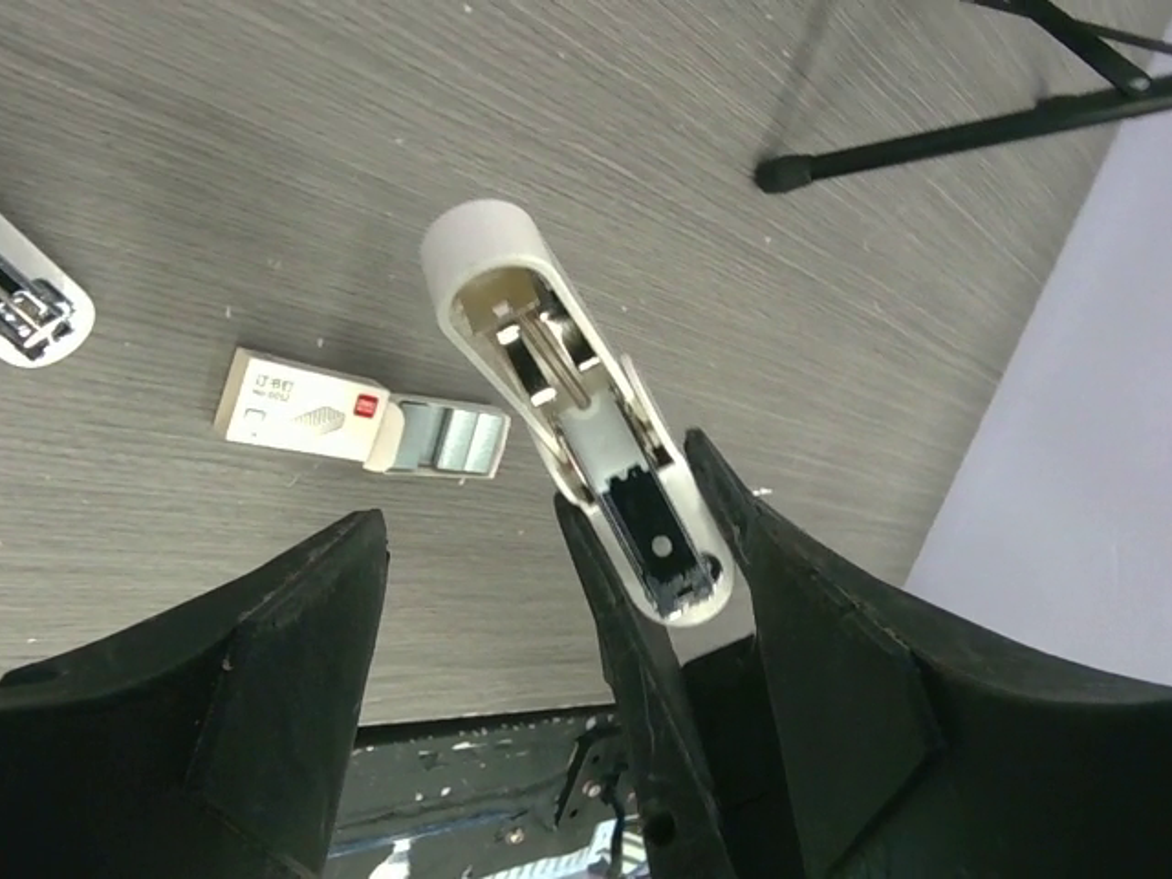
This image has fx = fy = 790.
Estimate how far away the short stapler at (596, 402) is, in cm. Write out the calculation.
Physical span ≈ 2.6 cm
Edge pixels: (537, 444), (637, 374)
Apparent span = √((637 − 537)² + (444 − 374)²) = 122 px
Depth = focal length × physical span ÷ apparent span = 790 × 2.6 ÷ 122 = 16.8 cm
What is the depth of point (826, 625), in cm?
10.6
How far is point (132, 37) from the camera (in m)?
0.225
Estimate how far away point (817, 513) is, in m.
0.568
